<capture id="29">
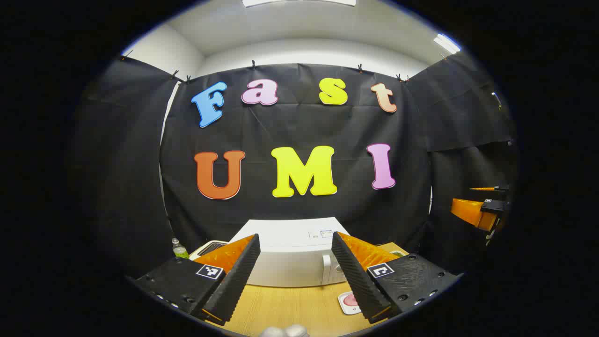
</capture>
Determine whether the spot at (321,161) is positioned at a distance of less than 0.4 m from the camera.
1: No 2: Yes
1
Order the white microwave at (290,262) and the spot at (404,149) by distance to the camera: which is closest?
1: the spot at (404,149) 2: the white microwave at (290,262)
2
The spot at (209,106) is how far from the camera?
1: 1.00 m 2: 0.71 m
2
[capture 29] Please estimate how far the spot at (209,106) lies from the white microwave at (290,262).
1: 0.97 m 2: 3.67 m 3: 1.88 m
1
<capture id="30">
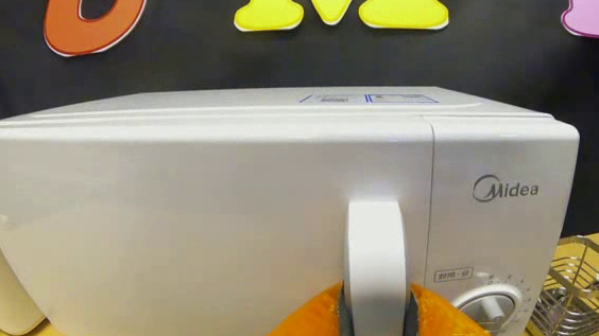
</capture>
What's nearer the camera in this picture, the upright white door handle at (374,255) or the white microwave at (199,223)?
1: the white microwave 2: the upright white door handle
2
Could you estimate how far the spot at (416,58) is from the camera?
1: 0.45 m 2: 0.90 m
1
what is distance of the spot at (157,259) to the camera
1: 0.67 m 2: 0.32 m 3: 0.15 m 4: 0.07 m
3
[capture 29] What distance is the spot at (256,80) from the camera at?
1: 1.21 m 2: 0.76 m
2
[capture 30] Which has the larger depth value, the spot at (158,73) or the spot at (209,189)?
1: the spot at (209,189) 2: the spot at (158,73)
2
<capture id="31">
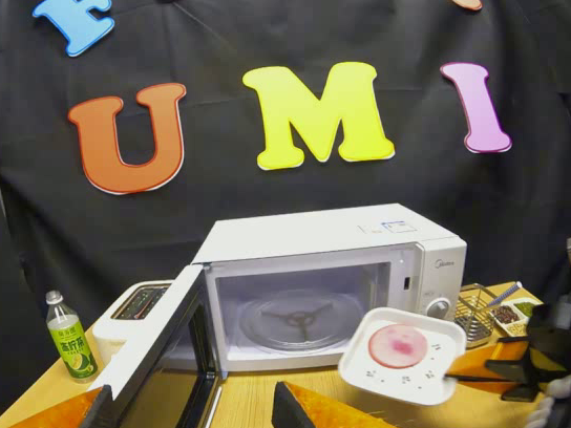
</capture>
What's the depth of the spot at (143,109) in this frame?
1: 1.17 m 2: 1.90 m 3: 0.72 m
3
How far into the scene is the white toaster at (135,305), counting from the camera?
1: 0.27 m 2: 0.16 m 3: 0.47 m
3
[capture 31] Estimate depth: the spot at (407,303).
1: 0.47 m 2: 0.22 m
1
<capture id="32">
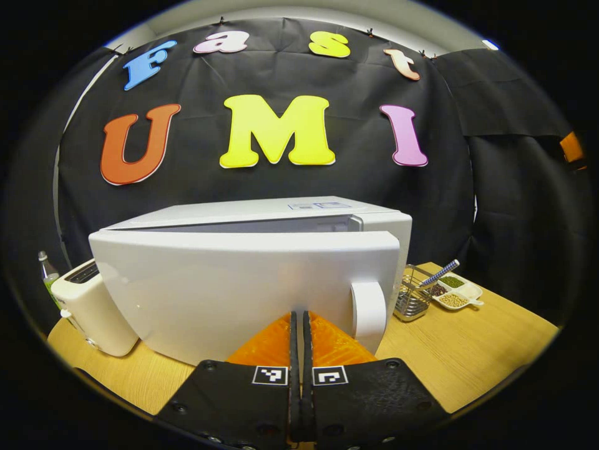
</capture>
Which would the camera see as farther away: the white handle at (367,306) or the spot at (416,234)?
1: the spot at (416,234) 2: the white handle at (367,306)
1
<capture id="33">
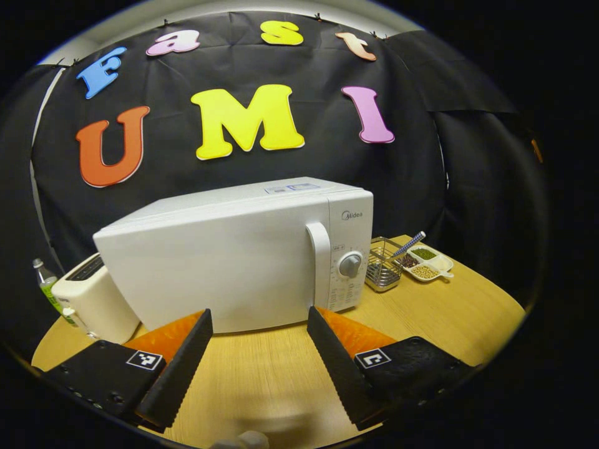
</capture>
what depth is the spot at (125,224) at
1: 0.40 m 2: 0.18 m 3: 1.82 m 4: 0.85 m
2
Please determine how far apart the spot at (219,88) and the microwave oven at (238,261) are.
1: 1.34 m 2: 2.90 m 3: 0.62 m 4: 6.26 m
3
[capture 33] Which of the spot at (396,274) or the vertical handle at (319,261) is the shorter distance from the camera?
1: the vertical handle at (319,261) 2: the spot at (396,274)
1
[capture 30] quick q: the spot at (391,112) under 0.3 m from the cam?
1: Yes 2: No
1
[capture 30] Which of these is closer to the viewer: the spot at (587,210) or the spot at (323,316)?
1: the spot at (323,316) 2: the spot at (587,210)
1
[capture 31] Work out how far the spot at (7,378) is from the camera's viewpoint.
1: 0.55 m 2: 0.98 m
1
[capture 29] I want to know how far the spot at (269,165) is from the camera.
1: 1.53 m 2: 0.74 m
2
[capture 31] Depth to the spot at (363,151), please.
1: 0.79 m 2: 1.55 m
1
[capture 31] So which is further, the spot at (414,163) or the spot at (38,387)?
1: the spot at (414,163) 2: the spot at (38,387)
1
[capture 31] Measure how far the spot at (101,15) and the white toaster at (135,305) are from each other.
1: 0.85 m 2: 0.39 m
1
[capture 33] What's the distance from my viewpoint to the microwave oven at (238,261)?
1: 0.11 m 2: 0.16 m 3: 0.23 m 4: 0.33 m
3
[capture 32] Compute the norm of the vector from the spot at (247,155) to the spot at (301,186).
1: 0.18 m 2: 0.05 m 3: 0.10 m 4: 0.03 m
1
